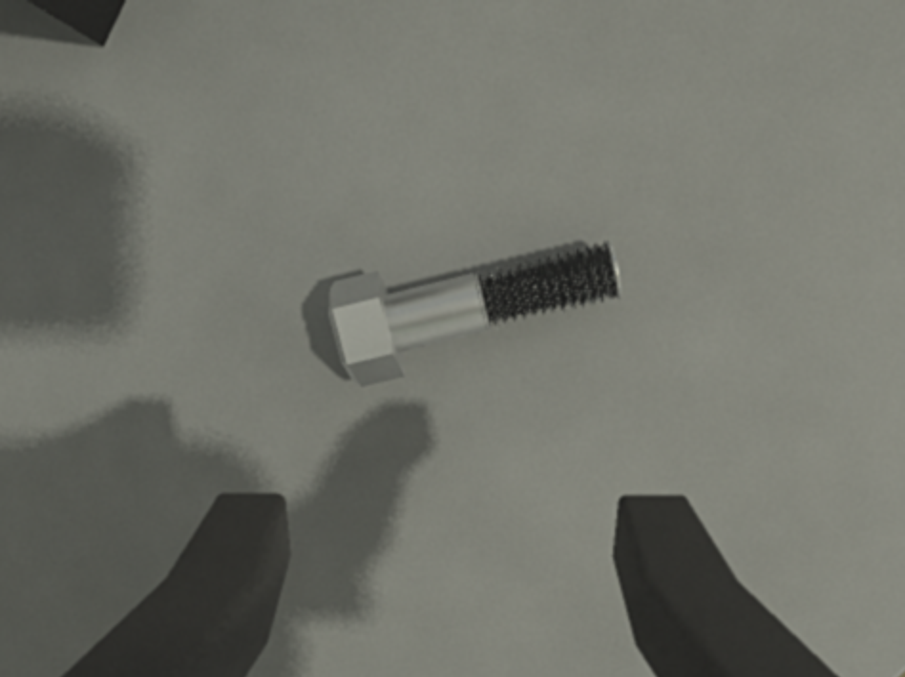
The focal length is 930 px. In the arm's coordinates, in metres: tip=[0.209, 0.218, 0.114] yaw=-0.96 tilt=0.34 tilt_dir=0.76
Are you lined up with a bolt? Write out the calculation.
Bolt: pixel (457, 307)
Going straight down, the gripper lands at: (471, 437)
Error right in the image ≈ -0.003 m
Error up in the image ≈ 0.028 m
Image right, in the arm's axes = (cos(yaw), sin(yaw)) = (cos(-0.96), sin(-0.96)) = (0.574, -0.819)
Image up, in the arm's axes = (-sin(yaw), cos(yaw)) = (0.819, 0.574)
Move = error right * image right + error up * image up = -0.003 * (0.574, -0.819) + 0.028 * (0.819, 0.574) = (0.021, 0.019) m
Goal = tip + move = (0.209, 0.218) + (0.021, 0.019) = (0.230, 0.237) m
Distance to move = sqrt(0.021^2 + 0.019^2) = 0.028 m
Lined up (within 0.02 m)? 0.028 >= 0.02, so no
